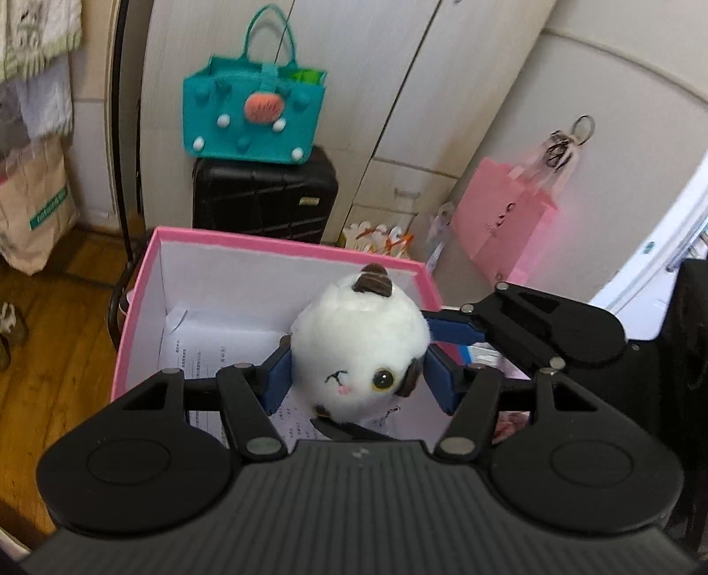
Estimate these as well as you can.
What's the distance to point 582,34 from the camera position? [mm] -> 580
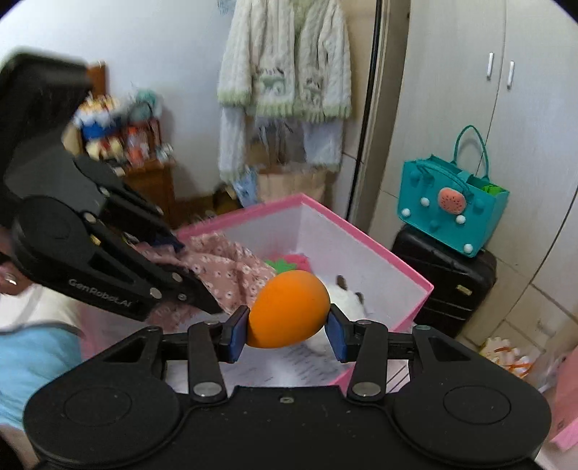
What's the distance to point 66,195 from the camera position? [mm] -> 111
